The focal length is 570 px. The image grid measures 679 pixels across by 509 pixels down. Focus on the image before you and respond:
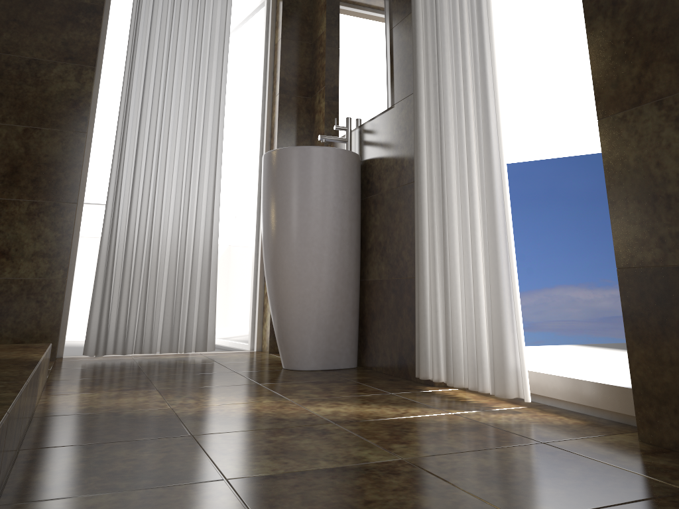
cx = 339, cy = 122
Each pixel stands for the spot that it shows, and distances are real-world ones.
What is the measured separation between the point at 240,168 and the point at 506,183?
231 cm

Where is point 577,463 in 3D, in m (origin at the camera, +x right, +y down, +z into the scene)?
(0.44, 0.63, 1.05)

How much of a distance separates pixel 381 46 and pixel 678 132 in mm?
1529

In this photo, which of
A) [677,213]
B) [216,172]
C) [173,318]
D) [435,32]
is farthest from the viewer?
[216,172]

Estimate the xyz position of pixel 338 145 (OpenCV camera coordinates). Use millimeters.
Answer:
(-5, 117, 2959)

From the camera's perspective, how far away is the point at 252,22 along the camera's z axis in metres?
3.92

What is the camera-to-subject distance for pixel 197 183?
9.95 ft

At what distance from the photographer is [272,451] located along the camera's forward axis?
1123 mm

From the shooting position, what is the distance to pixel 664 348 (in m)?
1.19

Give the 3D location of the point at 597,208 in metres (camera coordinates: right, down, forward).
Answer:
(6.69, 2.23, 14.88)

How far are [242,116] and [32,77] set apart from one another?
1307mm

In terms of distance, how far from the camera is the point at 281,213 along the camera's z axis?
7.86 feet

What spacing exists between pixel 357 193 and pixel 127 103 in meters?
1.32

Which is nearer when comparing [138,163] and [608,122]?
[608,122]

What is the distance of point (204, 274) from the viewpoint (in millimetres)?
2877

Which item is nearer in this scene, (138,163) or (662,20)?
(662,20)

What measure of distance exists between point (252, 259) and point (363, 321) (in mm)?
1052

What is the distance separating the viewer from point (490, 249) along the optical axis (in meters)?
1.65

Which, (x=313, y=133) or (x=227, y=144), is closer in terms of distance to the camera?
(x=313, y=133)

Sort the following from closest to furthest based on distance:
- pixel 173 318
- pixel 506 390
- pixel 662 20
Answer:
pixel 662 20
pixel 506 390
pixel 173 318

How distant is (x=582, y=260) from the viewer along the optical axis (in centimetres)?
1478

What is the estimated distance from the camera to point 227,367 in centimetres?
239

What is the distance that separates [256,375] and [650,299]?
4.83 ft
